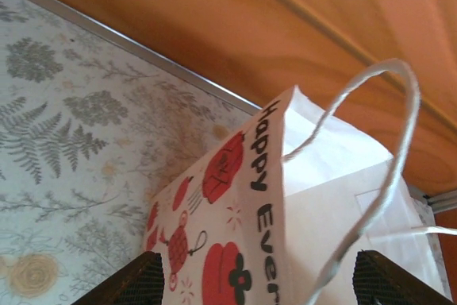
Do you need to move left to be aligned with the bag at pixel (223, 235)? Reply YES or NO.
YES
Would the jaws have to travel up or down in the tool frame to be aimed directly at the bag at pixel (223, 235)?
The gripper should go down.
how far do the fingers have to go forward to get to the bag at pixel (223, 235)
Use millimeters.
The bag at pixel (223, 235) is 97 millimeters ahead.
